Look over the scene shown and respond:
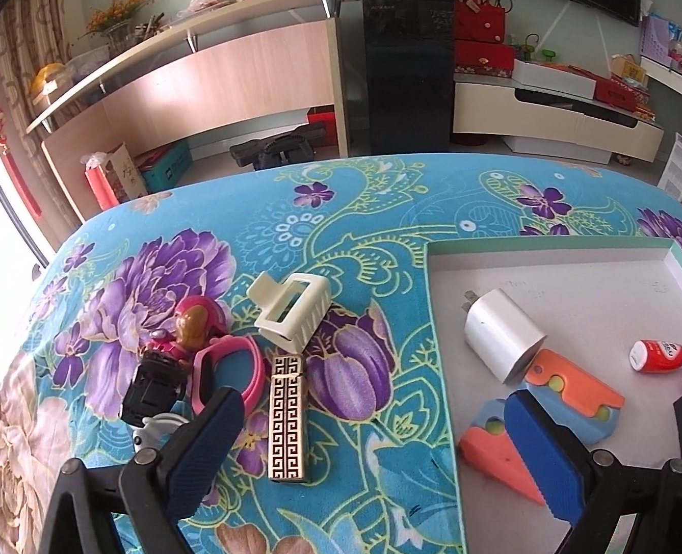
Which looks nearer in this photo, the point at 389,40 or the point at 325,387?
the point at 325,387

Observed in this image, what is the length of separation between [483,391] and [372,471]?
0.082 metres

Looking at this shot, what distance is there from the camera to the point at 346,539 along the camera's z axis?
0.122m

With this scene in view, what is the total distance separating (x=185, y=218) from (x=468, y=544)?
1.323 ft

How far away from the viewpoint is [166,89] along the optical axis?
1095 millimetres

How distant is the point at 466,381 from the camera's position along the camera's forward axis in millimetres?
173

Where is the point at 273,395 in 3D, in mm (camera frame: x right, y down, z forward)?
(-42, 70, 175)

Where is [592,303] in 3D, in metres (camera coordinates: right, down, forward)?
(0.200, 0.018, 0.191)

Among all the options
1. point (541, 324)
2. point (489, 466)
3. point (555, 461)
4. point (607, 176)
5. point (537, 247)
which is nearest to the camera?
point (555, 461)

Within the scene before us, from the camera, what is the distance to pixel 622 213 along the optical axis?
0.253 meters

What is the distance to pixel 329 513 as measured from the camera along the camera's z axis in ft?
0.437

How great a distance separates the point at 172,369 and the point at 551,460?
185mm

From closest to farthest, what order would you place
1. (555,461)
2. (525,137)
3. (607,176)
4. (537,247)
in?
(555,461) → (537,247) → (607,176) → (525,137)

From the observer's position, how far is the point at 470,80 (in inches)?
39.55

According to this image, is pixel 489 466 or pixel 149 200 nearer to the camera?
pixel 489 466

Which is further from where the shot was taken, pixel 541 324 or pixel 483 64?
pixel 483 64

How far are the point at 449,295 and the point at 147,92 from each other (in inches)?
63.20

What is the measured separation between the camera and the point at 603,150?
110.1 centimetres

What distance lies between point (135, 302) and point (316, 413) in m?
0.214

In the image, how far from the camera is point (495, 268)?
230 mm

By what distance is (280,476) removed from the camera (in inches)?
5.49

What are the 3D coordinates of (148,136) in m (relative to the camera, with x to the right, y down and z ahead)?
(-0.990, -0.722, 1.257)

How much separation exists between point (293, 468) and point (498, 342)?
13.0cm
